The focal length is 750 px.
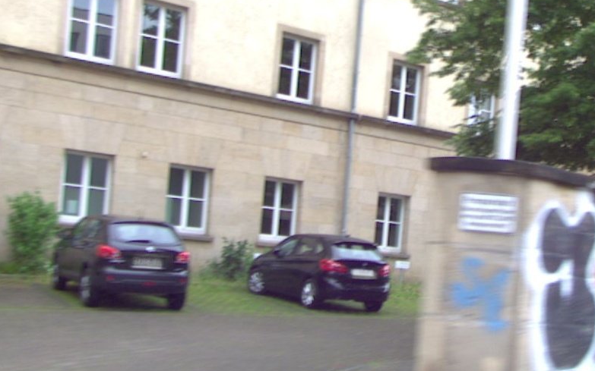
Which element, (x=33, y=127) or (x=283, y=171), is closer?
(x=33, y=127)

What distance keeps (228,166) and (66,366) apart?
1293 cm

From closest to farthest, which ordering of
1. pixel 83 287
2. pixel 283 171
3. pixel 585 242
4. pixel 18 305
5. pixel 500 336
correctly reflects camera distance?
pixel 500 336 < pixel 585 242 < pixel 18 305 < pixel 83 287 < pixel 283 171

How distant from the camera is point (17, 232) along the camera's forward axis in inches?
681

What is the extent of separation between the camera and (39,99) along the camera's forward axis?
1808 cm

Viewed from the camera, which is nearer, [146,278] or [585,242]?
[585,242]

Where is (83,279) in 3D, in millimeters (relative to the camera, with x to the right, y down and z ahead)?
(-3739, 1612, 13409)

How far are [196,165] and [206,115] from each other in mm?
1262

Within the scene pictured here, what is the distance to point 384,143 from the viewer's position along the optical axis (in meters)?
22.3

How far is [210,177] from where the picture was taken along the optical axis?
20180mm

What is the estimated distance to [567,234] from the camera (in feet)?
16.5

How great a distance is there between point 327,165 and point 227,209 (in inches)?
127

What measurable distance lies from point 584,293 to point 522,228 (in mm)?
811

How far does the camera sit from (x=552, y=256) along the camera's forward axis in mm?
4948

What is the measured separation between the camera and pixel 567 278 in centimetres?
502

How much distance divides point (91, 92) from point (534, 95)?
10.9 m

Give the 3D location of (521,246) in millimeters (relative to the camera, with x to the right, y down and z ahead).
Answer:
(1460, 378, 4800)

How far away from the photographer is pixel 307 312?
14758mm

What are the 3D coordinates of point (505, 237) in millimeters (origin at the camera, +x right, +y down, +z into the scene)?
(1352, 320, 4807)

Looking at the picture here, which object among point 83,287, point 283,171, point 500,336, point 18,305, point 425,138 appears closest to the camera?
point 500,336

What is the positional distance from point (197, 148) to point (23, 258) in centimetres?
507

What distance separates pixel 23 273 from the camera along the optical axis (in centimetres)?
1675

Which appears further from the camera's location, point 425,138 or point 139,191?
point 425,138
